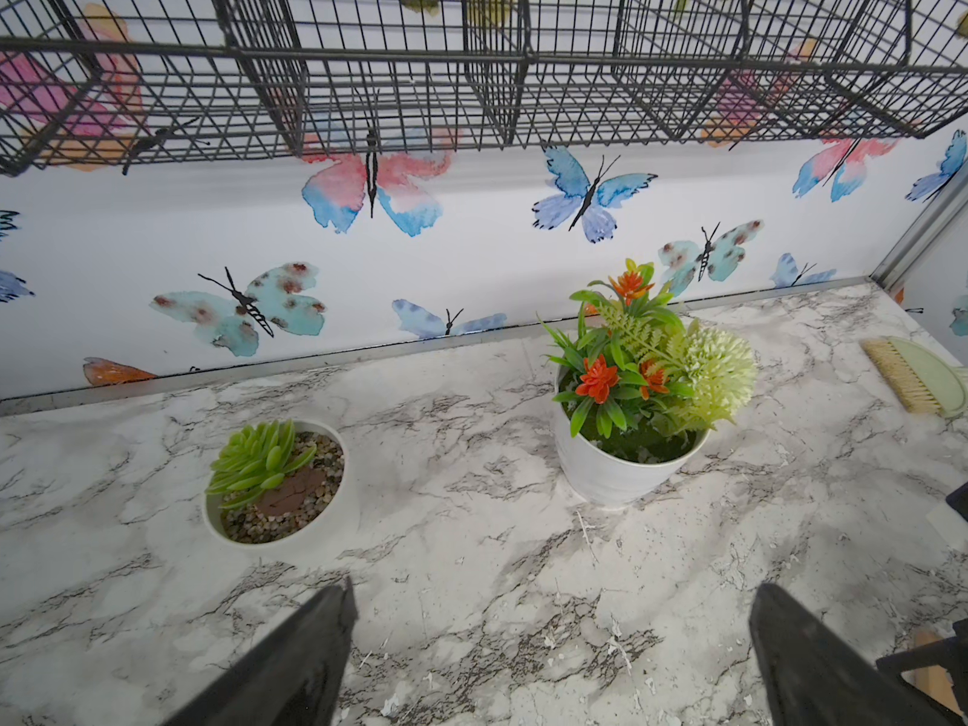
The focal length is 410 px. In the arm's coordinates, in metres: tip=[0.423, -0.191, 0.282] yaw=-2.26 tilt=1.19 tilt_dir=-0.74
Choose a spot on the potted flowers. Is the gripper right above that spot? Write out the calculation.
Potted flowers: pixel (634, 402)
Going straight down, the gripper lands at: (497, 702)
Gap right in the image ≈ 0.079 m
Gap up in the image ≈ 0.146 m
Image right, in the arm's axes = (cos(yaw), sin(yaw)) = (cos(-2.26), sin(-2.26)) = (-0.636, -0.772)
Image up, in the arm's axes = (-sin(yaw), cos(yaw)) = (0.772, -0.636)
Move = gap right × image right + gap up × image up = 0.079 × (-0.636, -0.772) + 0.146 × (0.772, -0.636) = (0.062, -0.154) m
Target = tip + move = (0.423, -0.191) + (0.062, -0.154) = (0.485, -0.345) m
Distance to move = √(0.062² + (-0.154)²) = 0.166 m
Lined up (within 0.02 m)? 0.166 ≥ 0.02, so no
